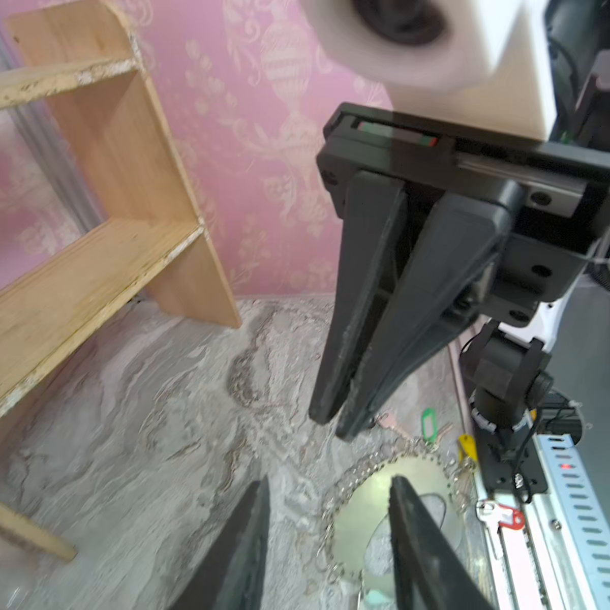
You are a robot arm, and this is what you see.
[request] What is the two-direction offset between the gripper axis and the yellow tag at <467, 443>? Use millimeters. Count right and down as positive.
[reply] [187, 275]
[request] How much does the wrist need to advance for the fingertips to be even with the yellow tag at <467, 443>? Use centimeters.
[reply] 26
